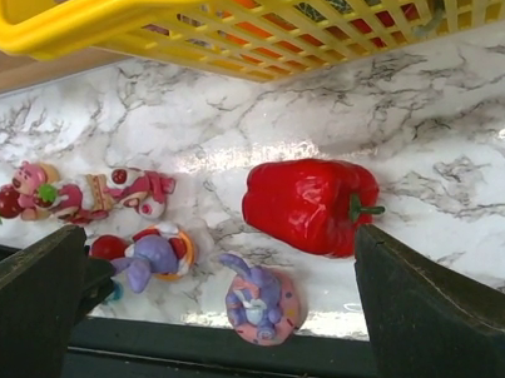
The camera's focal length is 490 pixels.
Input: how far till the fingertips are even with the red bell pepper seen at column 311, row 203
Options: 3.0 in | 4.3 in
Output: 4.3 in
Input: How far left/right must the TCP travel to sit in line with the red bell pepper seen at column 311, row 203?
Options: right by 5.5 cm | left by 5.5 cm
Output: right by 5.5 cm
